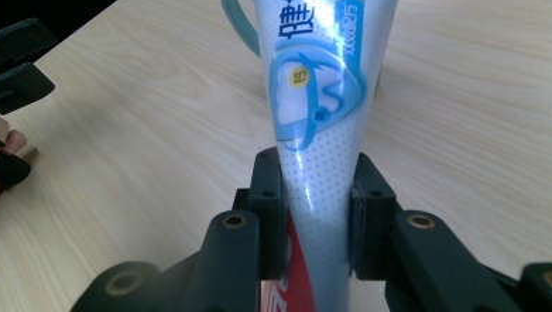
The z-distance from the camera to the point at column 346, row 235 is 8 cm.
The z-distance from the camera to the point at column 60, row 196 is 28 cm.
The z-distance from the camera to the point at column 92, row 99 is 34 cm.
